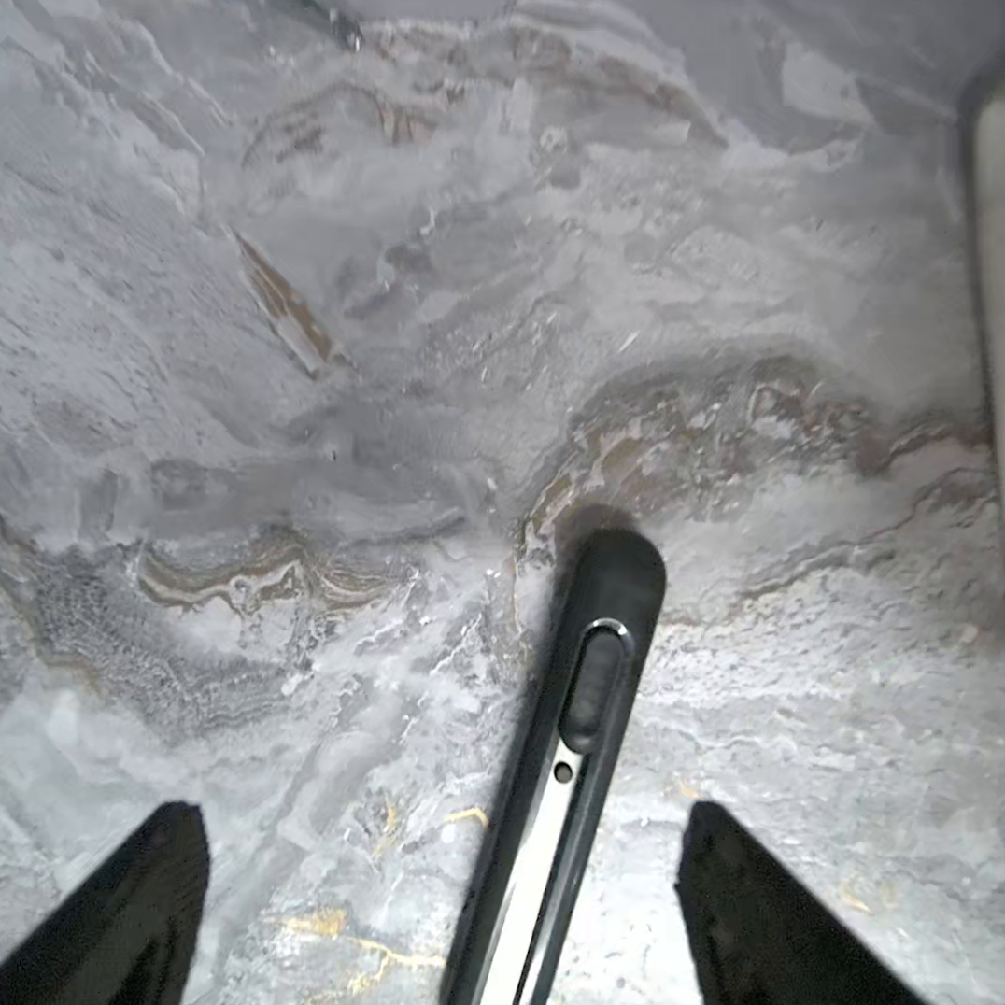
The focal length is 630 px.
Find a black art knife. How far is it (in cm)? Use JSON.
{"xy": [516, 923], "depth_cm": 18.0}
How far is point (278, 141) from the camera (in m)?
0.21
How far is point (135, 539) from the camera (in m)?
0.20
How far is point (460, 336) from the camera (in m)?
0.20
